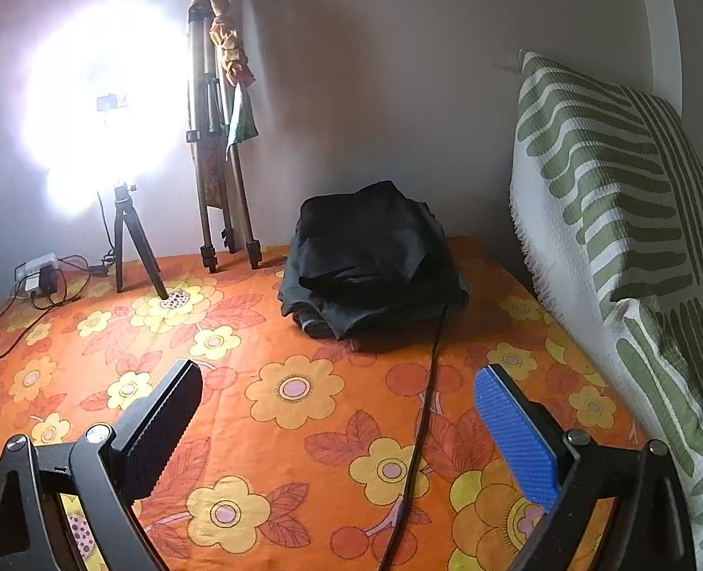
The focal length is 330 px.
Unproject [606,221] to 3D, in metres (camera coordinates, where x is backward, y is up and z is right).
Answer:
(-0.367, 0.086, 0.370)

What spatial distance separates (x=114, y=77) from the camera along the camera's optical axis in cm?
39.2

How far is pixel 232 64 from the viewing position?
38.9 cm

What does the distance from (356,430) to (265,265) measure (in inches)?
14.73

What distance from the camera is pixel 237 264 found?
1.930 feet

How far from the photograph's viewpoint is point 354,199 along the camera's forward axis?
1.822 ft

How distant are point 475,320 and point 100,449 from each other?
435 millimetres

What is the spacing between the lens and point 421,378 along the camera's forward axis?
34.5cm

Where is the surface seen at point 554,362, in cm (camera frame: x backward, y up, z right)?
(-34.6, -9.6, 25.1)

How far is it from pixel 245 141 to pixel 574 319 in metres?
0.637

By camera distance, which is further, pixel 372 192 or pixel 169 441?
pixel 372 192

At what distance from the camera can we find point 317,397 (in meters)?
0.326

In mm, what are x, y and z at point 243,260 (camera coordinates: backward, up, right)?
(-597, 46, -203)

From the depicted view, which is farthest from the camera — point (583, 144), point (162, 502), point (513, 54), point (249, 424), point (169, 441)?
point (513, 54)

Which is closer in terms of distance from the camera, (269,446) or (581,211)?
(269,446)

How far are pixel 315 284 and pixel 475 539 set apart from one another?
32.0cm

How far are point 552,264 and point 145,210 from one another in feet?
2.535

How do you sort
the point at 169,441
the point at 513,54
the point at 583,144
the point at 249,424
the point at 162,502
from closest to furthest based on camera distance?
the point at 169,441, the point at 162,502, the point at 249,424, the point at 583,144, the point at 513,54

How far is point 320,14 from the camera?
0.430 metres

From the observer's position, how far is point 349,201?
55.1 cm

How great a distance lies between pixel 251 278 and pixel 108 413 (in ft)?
1.049

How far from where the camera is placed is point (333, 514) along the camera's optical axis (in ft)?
0.712

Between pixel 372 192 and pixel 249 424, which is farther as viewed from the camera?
pixel 372 192
